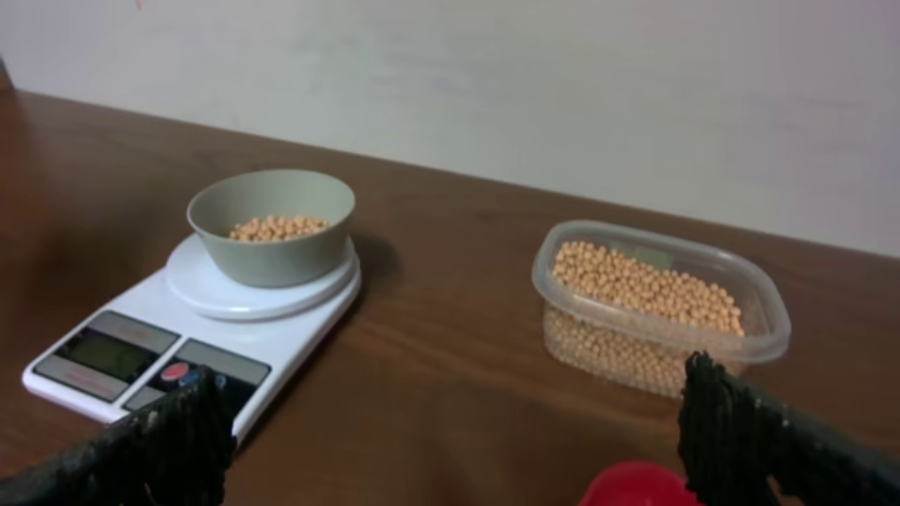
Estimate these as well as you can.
Query: In photo terms, if a rope tied to the scale at (189, 321) is pulled rightwards, does the scale at (189, 321) move away from the centre or toward the centre?
a) toward the centre
b) away from the centre
Result: a
Query: Swinging the camera right or left: which one points it more away from the scale at (189, 321)?
a) left
b) right
Result: b
